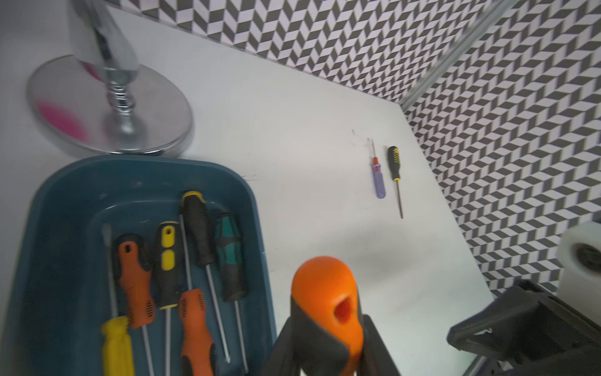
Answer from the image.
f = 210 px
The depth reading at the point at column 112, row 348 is 19 cm.
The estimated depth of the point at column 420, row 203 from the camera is 59 cm.
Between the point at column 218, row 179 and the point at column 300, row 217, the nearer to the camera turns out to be the point at column 218, row 179.
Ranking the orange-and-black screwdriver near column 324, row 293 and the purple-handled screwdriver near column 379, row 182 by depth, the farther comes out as the purple-handled screwdriver.
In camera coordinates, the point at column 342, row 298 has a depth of 7 cm.
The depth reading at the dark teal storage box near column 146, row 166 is 21 cm.
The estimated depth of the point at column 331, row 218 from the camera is 39 cm.
